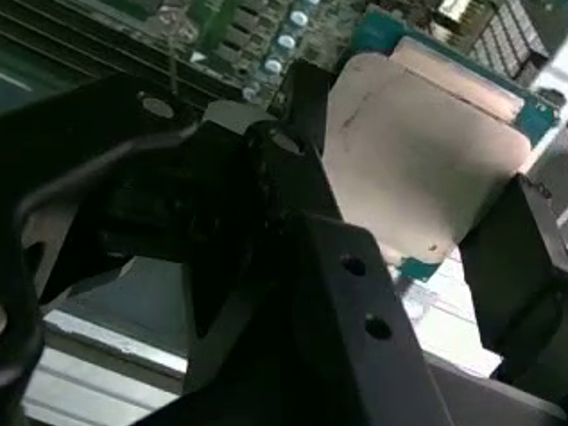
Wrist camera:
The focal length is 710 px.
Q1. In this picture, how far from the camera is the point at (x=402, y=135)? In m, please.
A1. 0.144 m.

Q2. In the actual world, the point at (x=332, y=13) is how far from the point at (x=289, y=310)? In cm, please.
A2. 28.3 cm.

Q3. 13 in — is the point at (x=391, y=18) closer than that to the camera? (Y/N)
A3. Y.

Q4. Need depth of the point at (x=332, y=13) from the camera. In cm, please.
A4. 34.7 cm.

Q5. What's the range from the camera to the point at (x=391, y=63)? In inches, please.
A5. 5.3 in.

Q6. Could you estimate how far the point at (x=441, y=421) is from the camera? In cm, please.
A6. 7.1 cm.

